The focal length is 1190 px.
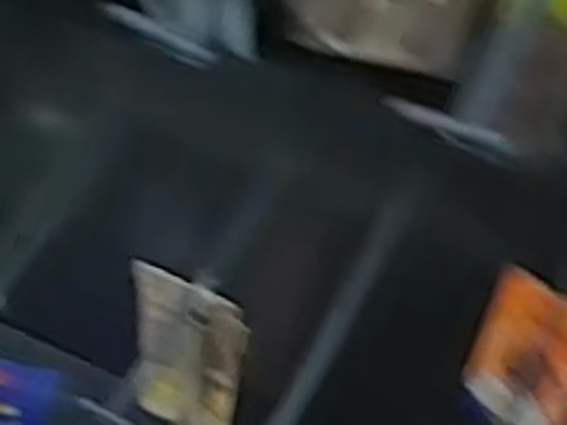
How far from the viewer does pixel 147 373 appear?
3.153 feet

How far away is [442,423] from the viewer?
1.321 metres

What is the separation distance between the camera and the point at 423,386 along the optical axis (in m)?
1.316

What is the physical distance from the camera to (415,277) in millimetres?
1308

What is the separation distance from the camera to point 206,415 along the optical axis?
3.094 feet

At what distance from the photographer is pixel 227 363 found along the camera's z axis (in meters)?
0.875

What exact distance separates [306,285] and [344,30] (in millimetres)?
317

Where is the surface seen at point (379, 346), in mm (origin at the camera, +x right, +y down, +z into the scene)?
(105, 148, 1319)

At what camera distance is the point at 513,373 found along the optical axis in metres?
0.870

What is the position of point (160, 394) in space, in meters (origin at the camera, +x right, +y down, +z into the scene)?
(-0.102, 0.151, 0.971)

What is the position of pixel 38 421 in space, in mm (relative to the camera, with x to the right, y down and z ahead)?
(-307, 262, 1455)

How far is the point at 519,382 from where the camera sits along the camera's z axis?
87.0 centimetres

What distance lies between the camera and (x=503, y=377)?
87.9cm
